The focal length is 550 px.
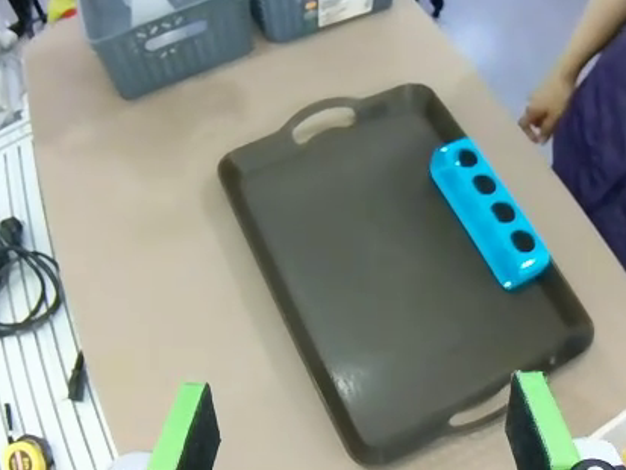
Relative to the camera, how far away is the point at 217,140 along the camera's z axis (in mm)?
685

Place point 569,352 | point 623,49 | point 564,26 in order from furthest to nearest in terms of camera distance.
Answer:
point 564,26 > point 623,49 > point 569,352

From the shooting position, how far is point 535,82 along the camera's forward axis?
1.847 meters

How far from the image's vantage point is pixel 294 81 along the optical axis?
0.721 metres

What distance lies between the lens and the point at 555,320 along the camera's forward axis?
0.550 meters

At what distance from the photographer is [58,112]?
2.387ft

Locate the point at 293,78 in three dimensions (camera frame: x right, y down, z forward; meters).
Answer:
(-0.028, -0.211, 0.723)

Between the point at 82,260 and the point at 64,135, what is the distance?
20.1cm

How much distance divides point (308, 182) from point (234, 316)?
0.179 meters

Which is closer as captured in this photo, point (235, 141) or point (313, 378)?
point (313, 378)

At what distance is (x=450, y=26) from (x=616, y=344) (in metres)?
1.750

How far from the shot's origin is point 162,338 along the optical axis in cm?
57.5

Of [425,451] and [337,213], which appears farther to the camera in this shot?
[337,213]

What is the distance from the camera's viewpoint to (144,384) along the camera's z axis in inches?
21.81

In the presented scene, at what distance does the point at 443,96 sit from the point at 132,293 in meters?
0.461

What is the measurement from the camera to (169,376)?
0.556 meters

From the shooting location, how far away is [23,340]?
722mm

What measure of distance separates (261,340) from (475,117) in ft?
1.268

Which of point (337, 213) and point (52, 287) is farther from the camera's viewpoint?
point (52, 287)

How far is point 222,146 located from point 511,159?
36.1cm

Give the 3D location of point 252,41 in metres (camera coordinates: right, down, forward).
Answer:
(-0.088, -0.270, 0.739)

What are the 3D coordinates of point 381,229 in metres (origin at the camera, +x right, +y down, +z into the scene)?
(0.076, -0.006, 0.611)

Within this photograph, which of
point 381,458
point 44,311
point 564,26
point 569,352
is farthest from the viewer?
point 564,26
